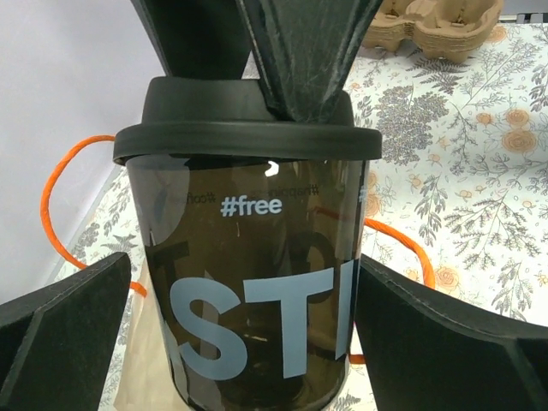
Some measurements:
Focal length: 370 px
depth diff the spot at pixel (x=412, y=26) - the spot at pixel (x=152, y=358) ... 13.1 inches
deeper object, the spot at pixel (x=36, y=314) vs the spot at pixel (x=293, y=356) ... The spot at pixel (x=293, y=356)
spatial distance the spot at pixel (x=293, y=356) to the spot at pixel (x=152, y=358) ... 7.6 inches
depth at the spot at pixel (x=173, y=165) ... 3.6 inches
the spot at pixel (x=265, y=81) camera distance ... 3.6 inches
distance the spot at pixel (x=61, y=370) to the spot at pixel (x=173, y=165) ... 2.3 inches
